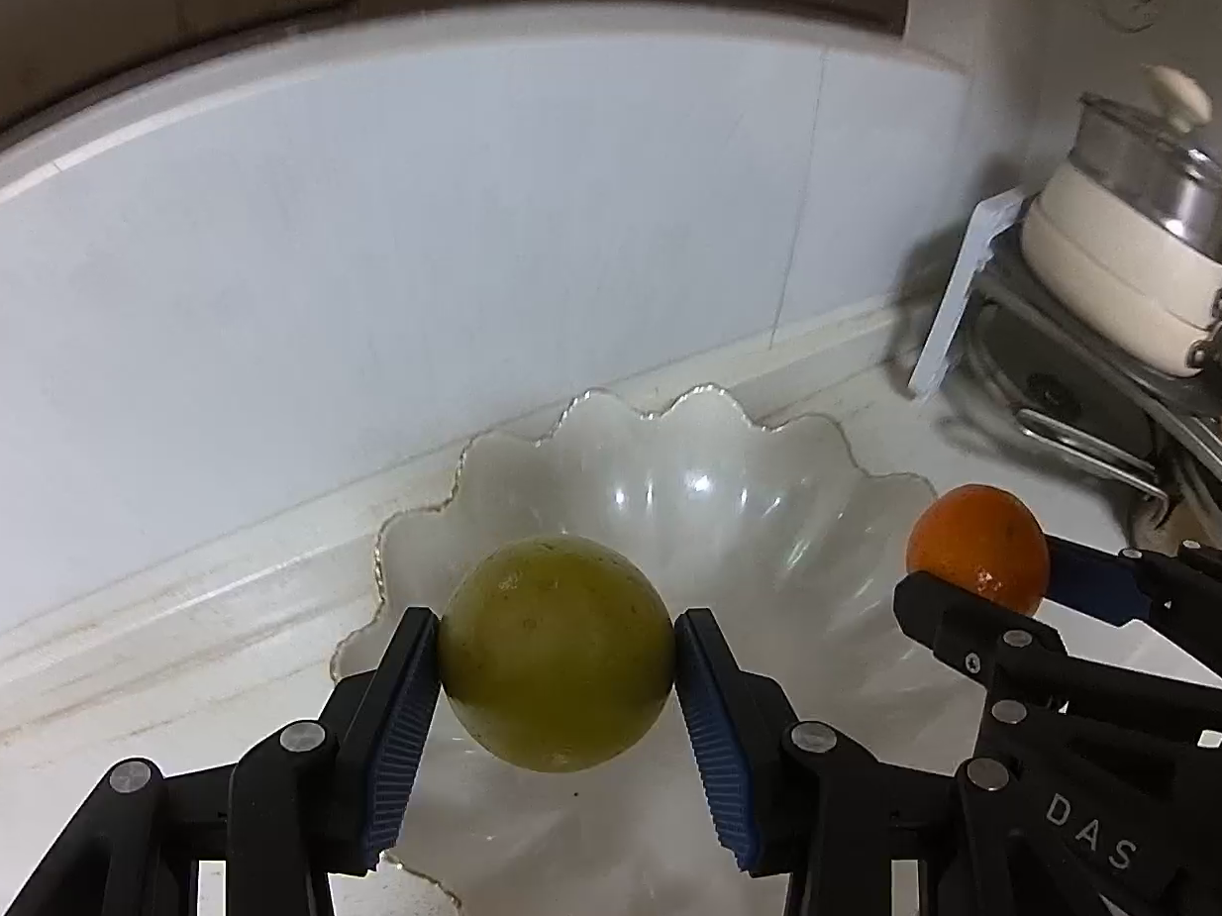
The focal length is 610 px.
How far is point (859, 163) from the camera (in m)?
0.31
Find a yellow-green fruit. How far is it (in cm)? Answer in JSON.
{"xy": [555, 641], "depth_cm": 9.6}
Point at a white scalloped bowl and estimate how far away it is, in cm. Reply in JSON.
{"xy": [599, 877], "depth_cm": 20.1}
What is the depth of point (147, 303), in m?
0.17
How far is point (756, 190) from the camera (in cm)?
28.3
